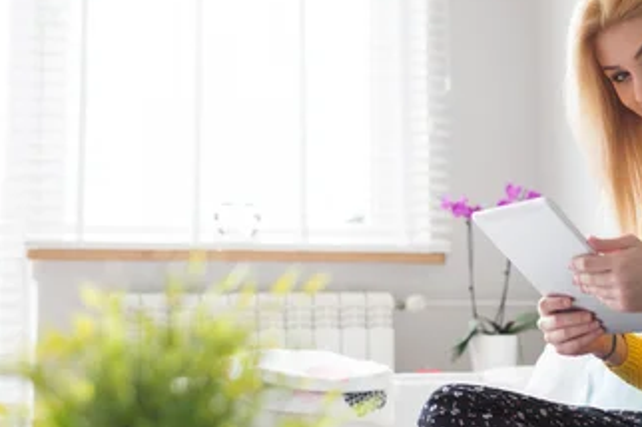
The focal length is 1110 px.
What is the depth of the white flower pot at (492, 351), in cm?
312.3
